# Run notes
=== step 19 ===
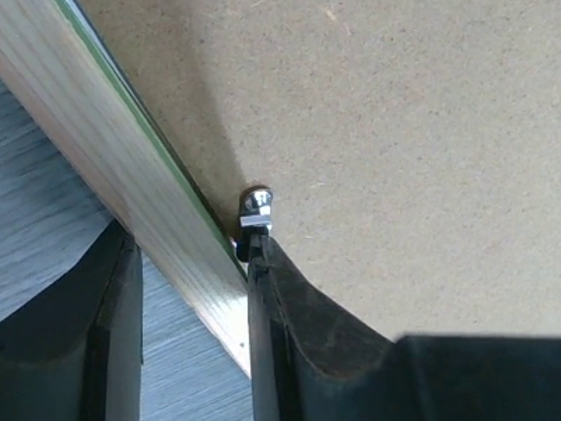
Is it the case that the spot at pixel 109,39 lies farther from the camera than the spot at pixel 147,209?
No.
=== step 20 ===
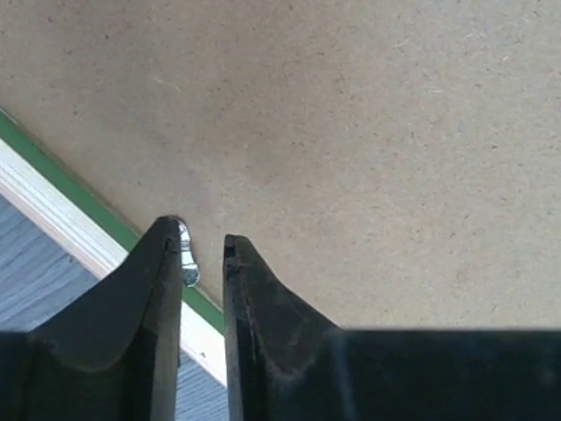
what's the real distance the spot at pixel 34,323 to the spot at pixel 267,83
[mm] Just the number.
132
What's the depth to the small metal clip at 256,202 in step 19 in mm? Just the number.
143
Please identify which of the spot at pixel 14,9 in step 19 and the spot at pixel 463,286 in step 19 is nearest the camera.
spot at pixel 14,9 in step 19
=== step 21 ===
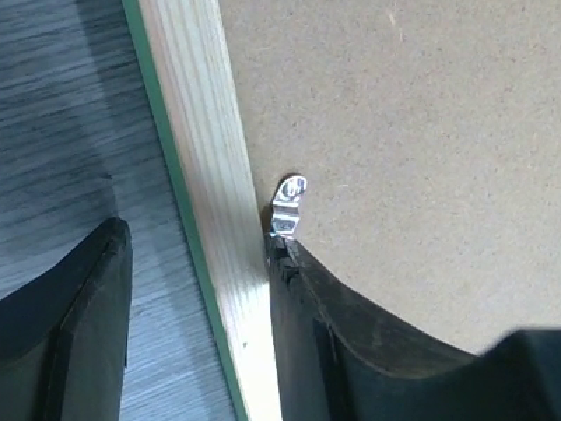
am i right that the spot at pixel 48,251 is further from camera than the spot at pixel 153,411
No.
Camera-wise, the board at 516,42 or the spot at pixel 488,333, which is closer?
board at 516,42
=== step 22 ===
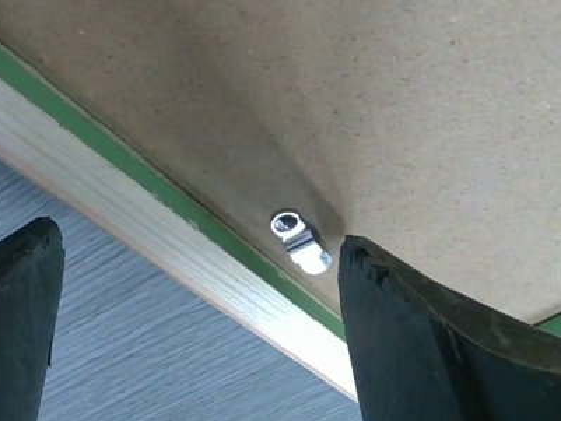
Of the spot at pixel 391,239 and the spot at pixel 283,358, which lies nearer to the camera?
spot at pixel 391,239
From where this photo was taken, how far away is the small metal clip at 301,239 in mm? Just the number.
155
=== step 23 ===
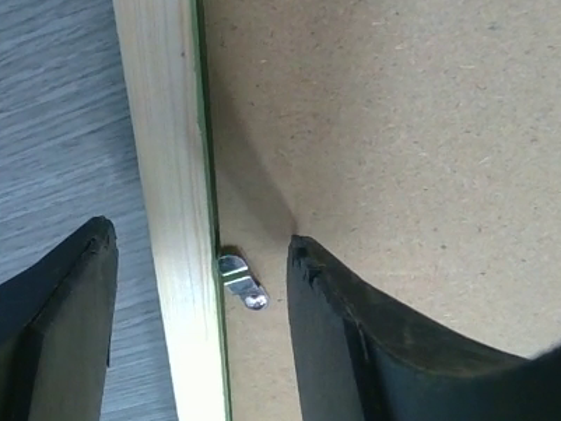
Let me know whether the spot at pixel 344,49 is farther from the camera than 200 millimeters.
No.
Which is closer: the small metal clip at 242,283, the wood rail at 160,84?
wood rail
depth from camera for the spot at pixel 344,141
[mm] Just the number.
144
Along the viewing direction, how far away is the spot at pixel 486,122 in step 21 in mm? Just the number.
176
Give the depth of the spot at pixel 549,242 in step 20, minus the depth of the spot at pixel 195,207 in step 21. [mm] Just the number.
30
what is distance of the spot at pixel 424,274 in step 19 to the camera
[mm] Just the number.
187
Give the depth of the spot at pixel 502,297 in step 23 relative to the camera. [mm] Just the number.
173
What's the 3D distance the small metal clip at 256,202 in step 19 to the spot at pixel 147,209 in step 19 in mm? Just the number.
28
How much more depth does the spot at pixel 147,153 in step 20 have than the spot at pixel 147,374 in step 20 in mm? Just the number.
87
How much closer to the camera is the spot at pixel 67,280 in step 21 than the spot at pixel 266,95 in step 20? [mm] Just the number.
54
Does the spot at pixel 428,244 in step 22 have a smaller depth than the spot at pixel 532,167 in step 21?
Yes.
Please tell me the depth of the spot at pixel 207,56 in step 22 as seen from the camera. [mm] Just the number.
119
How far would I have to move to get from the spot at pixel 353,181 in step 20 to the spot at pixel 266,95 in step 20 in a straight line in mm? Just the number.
34
